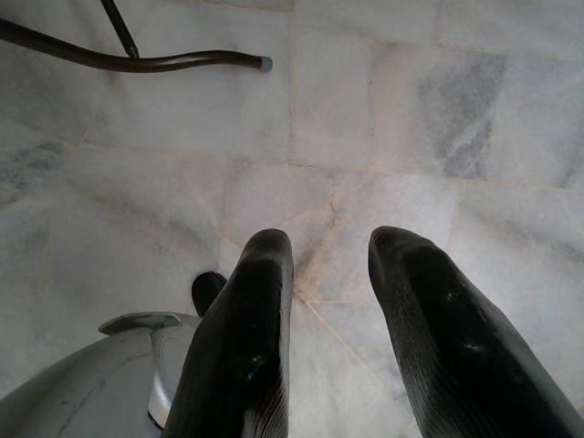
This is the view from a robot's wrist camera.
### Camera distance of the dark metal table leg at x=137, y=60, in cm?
Approximately 55.0 centimeters.

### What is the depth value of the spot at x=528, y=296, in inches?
Approximately 26.1 inches.

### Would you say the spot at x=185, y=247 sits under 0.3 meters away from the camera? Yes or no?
No.

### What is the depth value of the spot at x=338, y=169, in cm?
Approximately 67.8 centimeters.

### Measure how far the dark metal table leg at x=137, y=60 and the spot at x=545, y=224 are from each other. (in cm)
Approximately 75.8 centimeters.

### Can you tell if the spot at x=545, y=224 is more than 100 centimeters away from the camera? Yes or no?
No.

